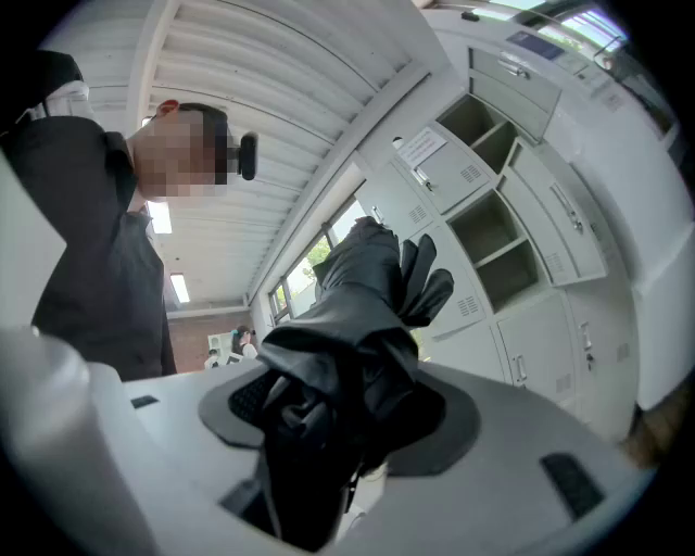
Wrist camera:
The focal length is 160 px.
the point at 199,274 depth (from camera)	251 cm
the point at 234,306 range from camera	382 cm
the point at 449,390 to the point at 199,274 straight line	369 cm
the point at 220,250–the point at 234,306 distance	215 cm
direct distance the point at 479,329–the point at 392,386	70 cm
